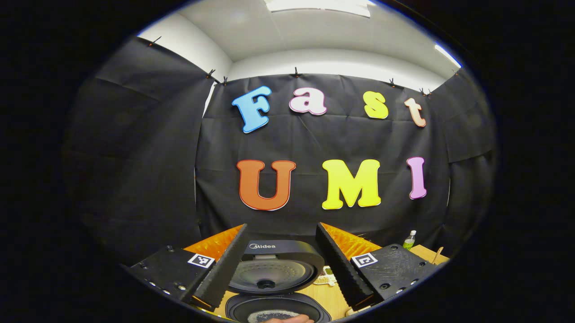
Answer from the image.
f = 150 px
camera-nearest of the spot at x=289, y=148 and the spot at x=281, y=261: spot at x=281, y=261
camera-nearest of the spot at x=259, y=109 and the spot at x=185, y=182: spot at x=185, y=182
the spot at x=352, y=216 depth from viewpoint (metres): 0.660
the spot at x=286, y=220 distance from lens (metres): 0.685
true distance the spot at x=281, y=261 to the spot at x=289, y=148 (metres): 0.649
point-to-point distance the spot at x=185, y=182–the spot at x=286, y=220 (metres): 0.597
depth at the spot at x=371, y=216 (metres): 0.635
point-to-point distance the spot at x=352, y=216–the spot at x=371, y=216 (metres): 0.114
